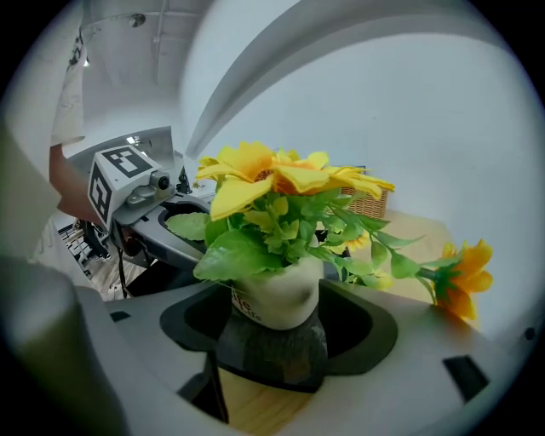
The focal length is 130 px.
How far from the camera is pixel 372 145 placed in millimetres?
312

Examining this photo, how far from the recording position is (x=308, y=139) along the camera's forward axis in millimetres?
472

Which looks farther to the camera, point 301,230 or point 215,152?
point 215,152

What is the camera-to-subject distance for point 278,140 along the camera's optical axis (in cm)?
58.9

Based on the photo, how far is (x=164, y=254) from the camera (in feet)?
0.343

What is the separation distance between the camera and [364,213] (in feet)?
0.983

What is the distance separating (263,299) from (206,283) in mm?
43

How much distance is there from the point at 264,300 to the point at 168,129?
3.348 meters

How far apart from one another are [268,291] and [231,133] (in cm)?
112.9

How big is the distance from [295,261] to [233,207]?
58 mm

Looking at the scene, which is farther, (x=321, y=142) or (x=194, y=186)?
(x=194, y=186)

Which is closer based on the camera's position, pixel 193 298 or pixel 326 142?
pixel 193 298

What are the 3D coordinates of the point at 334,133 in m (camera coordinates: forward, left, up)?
(0.388, -0.220, 0.299)

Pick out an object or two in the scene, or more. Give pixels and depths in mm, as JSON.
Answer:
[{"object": "pot", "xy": [276, 294], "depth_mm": 83}]

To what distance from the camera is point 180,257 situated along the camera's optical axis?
0.106 m

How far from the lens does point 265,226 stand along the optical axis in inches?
3.33

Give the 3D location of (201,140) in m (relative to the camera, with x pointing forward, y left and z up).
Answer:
(1.547, 1.017, 1.085)

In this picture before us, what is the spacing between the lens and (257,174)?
3.23 inches
